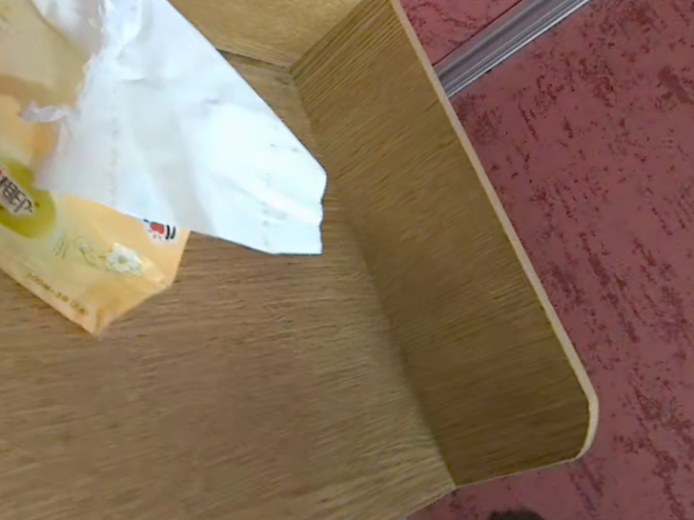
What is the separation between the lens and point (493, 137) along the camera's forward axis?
2.778 feet

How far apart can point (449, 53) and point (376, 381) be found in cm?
58.5

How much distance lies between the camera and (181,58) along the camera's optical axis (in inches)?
8.21

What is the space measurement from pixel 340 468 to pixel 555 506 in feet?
1.936

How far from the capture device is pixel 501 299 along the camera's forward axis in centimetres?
35.1

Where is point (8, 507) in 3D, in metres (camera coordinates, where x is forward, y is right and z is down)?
(0.181, -0.101, 0.070)

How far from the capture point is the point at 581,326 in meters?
0.805

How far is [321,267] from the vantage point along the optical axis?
0.355m

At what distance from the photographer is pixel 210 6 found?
0.323 meters

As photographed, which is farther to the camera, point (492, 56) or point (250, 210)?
point (492, 56)

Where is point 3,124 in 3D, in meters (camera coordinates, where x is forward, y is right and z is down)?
(0.165, -0.098, -0.036)

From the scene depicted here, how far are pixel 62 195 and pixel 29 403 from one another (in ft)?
0.223

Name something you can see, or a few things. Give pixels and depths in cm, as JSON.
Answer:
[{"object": "loose tissue", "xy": [163, 103], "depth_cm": 20.1}, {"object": "shelf", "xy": [115, 459], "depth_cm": 21.6}]

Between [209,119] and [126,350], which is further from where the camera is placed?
[126,350]

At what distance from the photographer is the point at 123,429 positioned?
0.731 feet

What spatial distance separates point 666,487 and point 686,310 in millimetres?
166

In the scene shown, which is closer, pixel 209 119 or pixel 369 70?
pixel 209 119

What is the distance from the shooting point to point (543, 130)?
0.814 meters
